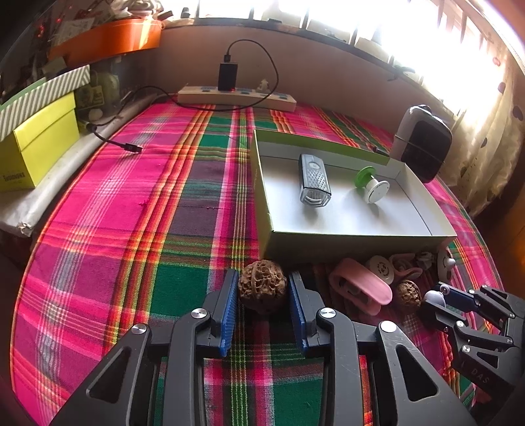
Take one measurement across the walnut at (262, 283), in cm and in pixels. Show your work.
True size ~ 3.2 cm
Opposite edges: (262, 259), (262, 315)
Apparent size = 315 - 259 = 56 px
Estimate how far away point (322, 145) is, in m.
0.225
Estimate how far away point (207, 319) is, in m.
0.073
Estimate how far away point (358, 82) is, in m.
0.416
